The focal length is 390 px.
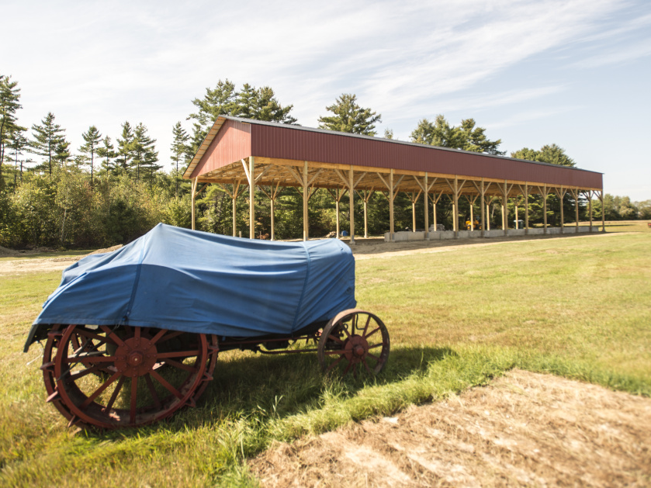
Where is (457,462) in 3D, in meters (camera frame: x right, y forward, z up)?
(0.92, 2.69, -1.52)

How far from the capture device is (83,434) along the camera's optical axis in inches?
142

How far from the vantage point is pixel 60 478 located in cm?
296

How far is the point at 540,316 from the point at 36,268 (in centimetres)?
1954

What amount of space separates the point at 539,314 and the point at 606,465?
405cm

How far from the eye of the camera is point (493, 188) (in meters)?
33.8

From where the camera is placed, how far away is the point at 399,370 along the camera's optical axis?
177 inches

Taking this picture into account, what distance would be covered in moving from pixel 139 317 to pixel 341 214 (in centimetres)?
3477

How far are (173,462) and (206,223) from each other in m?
32.4

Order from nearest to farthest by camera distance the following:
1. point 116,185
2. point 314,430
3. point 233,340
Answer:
point 314,430
point 233,340
point 116,185

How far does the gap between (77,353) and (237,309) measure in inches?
74.2

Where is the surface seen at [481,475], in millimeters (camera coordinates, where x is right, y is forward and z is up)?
(1011, 2488, -1495)

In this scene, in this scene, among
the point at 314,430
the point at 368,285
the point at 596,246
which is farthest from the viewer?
the point at 368,285

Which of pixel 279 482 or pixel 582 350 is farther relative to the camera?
pixel 582 350

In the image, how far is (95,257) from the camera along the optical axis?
459cm

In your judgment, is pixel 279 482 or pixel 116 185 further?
pixel 116 185

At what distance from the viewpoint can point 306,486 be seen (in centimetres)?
269

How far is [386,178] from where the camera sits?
82.8ft

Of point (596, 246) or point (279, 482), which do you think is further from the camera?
point (596, 246)

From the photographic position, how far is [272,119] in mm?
42129

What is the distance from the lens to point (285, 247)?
4.57 meters

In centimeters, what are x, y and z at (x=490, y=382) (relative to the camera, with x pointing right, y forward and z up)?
(166, 385, -138)

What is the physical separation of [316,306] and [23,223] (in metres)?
33.8
